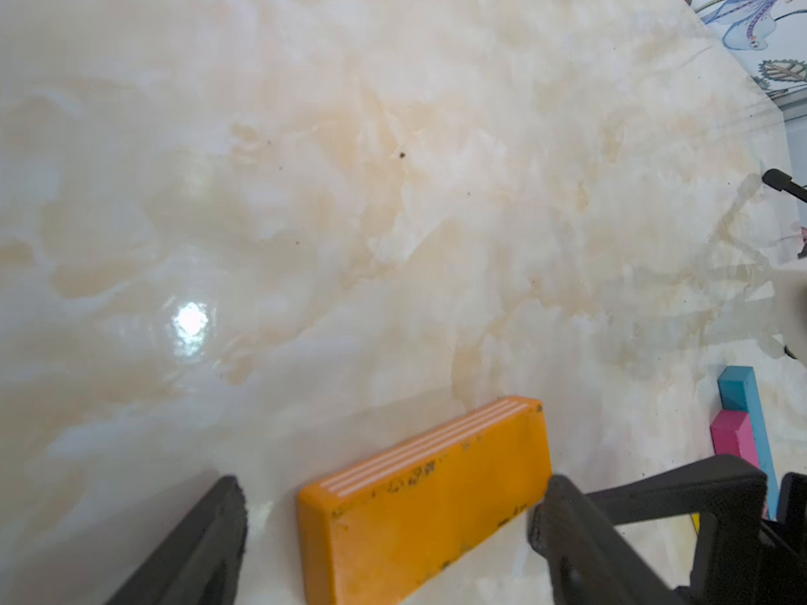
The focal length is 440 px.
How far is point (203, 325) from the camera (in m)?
0.099
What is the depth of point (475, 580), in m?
0.139
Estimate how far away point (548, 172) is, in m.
0.198
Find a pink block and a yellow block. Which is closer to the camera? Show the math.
Pink block: pixel (730, 429), depth ≈ 27.3 cm
Yellow block: pixel (390, 518), depth ≈ 10.6 cm
Comparison: 10.6 < 27.3
Answer: yellow block
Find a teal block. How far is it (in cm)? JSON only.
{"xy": [739, 388], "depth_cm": 29.3}
